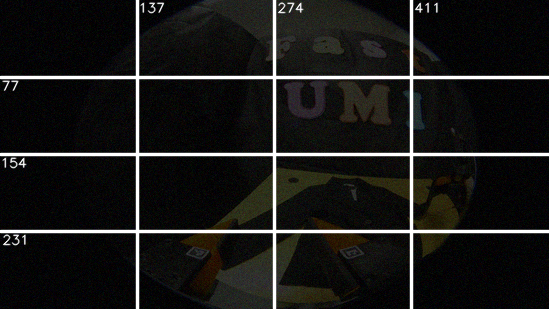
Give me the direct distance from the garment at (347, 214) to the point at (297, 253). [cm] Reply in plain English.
Taking depth into account, the garment at (347, 214) and the point at (297, 253) are 22.8 cm apart.
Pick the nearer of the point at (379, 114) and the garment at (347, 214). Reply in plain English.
Of the point at (379, 114) and the garment at (347, 214), the one in front from the camera's view is the garment at (347, 214).
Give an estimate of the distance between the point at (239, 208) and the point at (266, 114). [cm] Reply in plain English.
The direct distance between the point at (239, 208) and the point at (266, 114) works out to 74.8 cm.
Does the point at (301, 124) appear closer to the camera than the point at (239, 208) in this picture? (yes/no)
no
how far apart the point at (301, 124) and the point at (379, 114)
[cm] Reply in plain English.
The estimated distance from the point at (379, 114) to the point at (301, 124) is 51.8 cm.
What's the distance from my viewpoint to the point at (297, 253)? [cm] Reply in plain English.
The depth of the point at (297, 253) is 23.5 cm.
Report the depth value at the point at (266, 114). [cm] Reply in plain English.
The depth of the point at (266, 114) is 93.3 cm.
